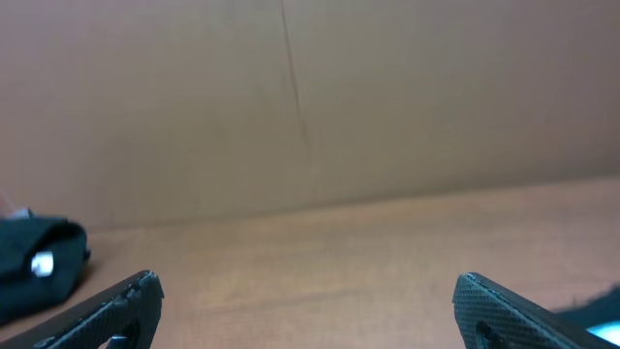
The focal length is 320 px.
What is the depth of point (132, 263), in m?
0.599
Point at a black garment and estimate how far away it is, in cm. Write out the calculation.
Pixel: (31, 236)
Edge pixels: (44, 217), (44, 308)
Apparent size = 308 - 217 = 91 px
Actual size ≈ 16.1 cm
Depth = focal length · actual size / apparent size = 320 · 16.1 / 91 = 56.6 cm
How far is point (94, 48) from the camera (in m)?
0.589
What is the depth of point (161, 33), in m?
0.561
